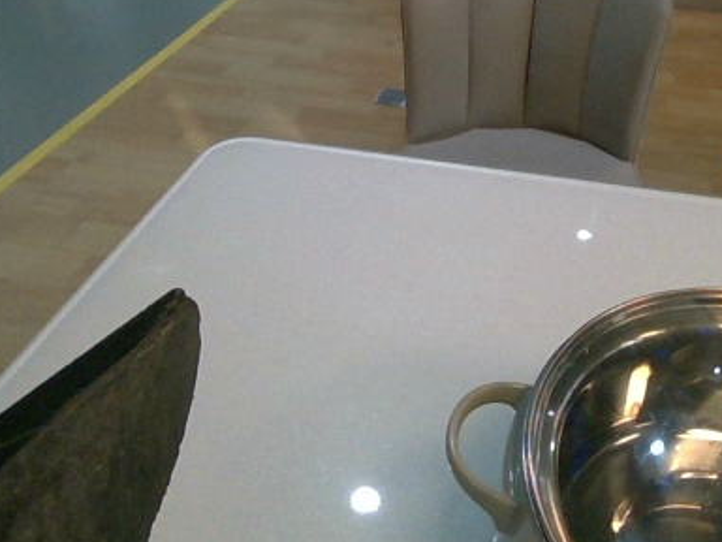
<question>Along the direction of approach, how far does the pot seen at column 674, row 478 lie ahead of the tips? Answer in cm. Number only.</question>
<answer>20.5</answer>
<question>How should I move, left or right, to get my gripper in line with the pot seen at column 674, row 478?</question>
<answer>right</answer>
